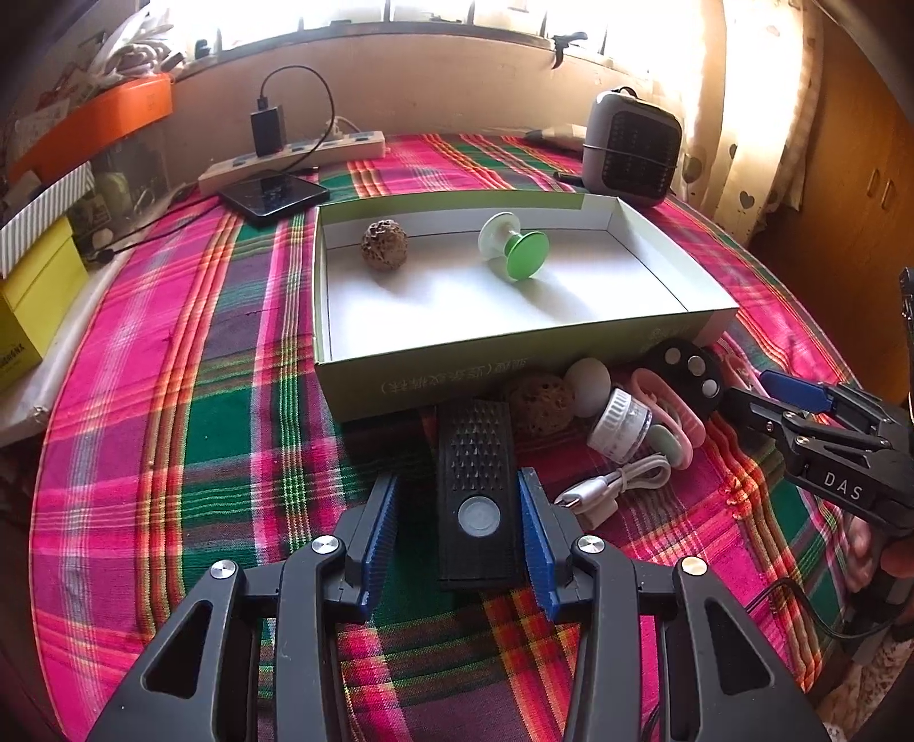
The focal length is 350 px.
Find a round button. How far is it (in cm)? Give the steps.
Pixel: (477, 516)
Edge pixels: (457, 516), (500, 516)
Apparent size = 500 - 457 = 43 px
Physical size ~ 1.4 cm
Distance = focal length * physical size / apparent size = 350 * 1.4 / 43 = 11.4 cm
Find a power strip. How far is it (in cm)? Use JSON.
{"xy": [366, 145], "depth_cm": 35.3}
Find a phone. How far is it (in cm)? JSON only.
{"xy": [264, 199], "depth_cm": 26.5}
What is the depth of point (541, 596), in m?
0.07
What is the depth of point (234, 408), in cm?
14.1
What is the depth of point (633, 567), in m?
0.07
